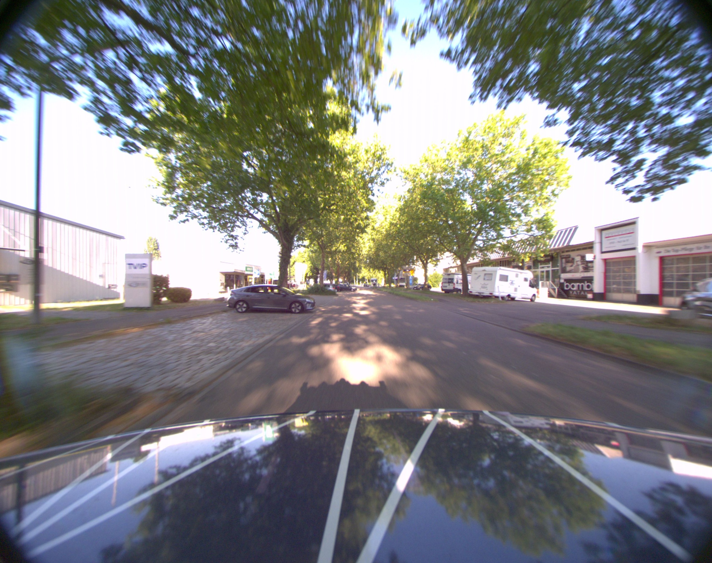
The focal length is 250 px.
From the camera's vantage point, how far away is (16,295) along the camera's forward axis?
13342 millimetres

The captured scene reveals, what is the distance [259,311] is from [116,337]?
5836mm

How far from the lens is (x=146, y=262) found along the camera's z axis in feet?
38.0

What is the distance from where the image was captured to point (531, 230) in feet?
73.3

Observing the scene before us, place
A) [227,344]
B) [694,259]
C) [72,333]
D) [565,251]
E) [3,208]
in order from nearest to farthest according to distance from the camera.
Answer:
[227,344] < [72,333] < [3,208] < [694,259] < [565,251]

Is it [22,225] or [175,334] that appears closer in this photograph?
[175,334]

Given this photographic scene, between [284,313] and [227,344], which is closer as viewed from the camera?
[227,344]

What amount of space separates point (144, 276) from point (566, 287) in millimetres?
38658

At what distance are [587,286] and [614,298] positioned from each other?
2.88m

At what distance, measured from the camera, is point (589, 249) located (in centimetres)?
2636

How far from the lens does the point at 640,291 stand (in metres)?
21.1

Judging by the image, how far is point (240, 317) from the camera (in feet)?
39.1

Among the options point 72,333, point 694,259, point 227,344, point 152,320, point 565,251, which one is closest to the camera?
point 227,344

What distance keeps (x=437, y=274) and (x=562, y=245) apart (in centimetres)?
3931

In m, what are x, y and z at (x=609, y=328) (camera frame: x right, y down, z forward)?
(7.91, 1.37, 7.83)

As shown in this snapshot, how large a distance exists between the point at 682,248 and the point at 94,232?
42.5 meters

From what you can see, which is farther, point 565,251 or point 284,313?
point 565,251

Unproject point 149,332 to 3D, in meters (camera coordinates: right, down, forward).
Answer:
(-6.64, 1.55, 7.99)

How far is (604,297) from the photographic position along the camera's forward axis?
24.7 metres

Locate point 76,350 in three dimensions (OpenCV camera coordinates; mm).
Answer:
(-6651, 1569, 5926)

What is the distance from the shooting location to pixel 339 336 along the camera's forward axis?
25.5 ft

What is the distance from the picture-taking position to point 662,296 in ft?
66.6

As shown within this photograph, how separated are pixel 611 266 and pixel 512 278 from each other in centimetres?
1234
